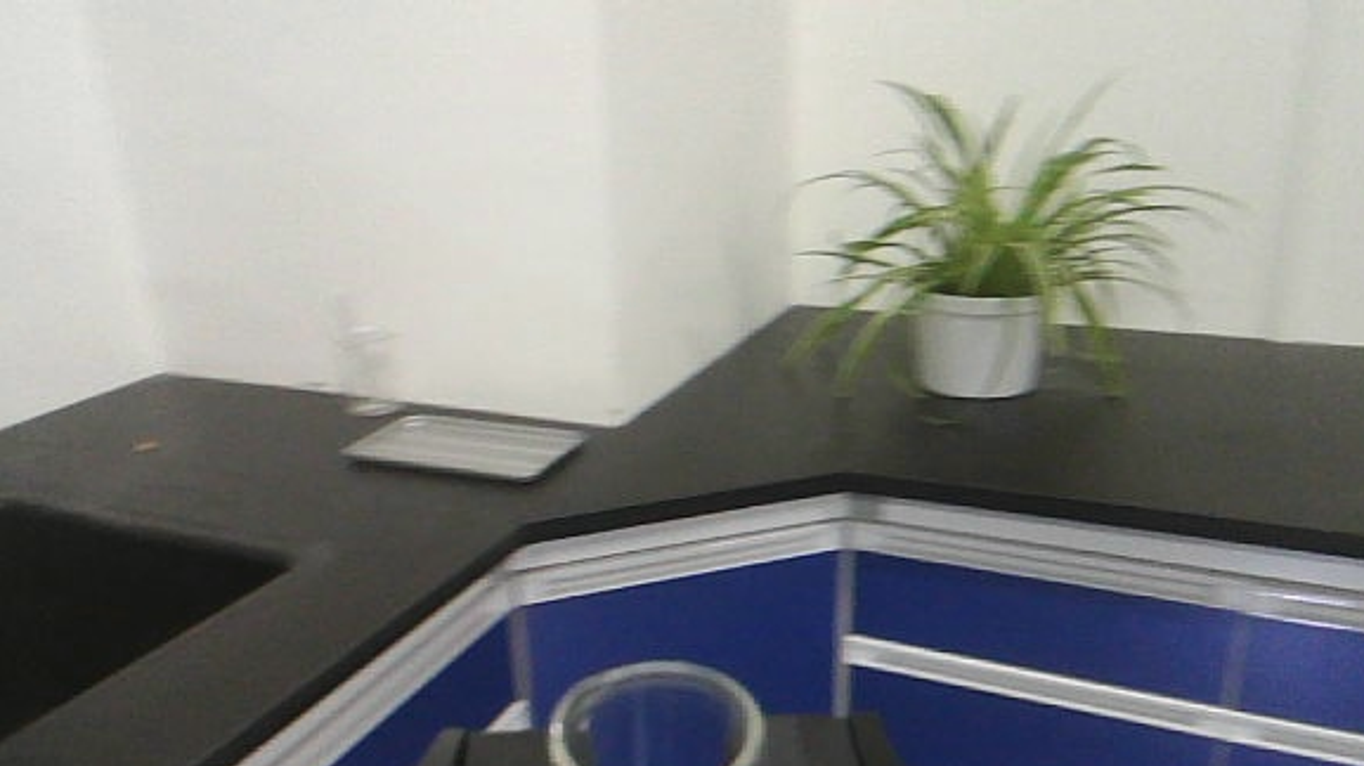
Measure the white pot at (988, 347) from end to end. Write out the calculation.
Physical size ≈ 14.9 cm
Opposite edges: (913, 347), (1041, 347)
Size in pixels = 1041 - 913 = 128 px
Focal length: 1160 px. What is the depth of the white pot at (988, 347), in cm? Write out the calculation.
Depth = focal length · physical size / size in pixels = 1160 · 14.9 / 128 = 135.0 cm
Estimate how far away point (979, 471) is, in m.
1.200
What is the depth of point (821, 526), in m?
1.252
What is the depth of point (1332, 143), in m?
1.558
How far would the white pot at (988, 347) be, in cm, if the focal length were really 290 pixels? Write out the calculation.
Depth = focal length · physical size / size in pixels = 290 · 14.9 / 128 = 33.8 cm
